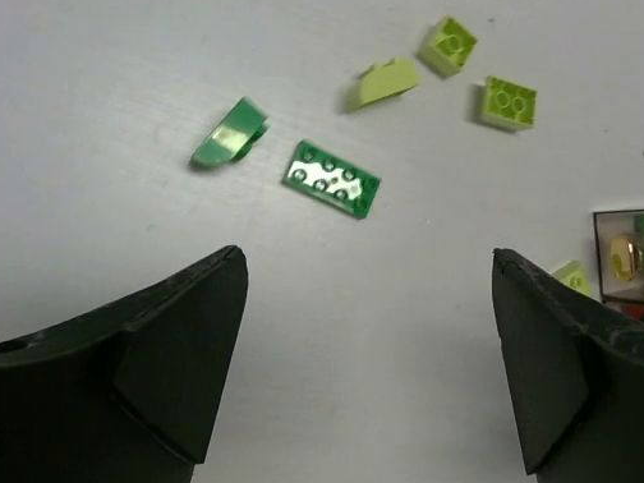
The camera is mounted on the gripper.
Operator: Could you estimate how far the dark green wedge is from the camera in cm? Number only.
Robot: 30.0
Operator: What depth would a depth sensor at the camera report for the dark green plate in cm? Number only.
Robot: 35.2
Operator: Tell me if the dark green wedge would slide into a 1 centimeter opening without touching the sides. True or false?
Robot: False
Operator: How long is the dark green wedge, measured along its longest visible side in cm? Number only.
Robot: 4.7
Operator: Could you tell me how far apart the dark green wedge at [229, 134] and the dark green plate at [334, 178] really are in cm? Number only.
Robot: 8.1
